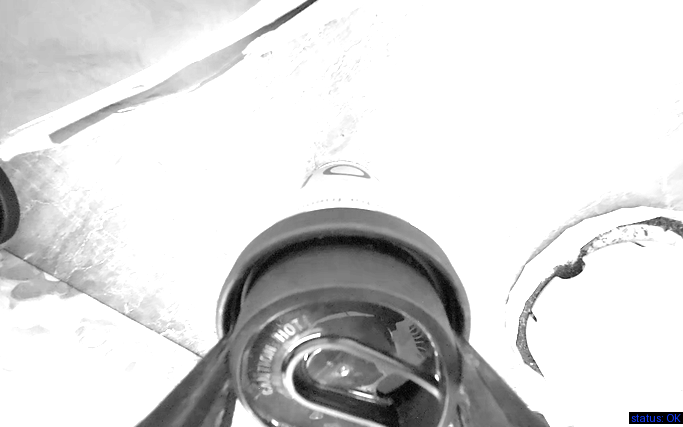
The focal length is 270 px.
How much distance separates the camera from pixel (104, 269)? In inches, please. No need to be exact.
9in
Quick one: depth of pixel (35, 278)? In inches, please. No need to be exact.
9in
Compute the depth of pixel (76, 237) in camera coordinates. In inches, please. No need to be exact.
9in
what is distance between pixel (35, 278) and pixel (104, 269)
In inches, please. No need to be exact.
2in
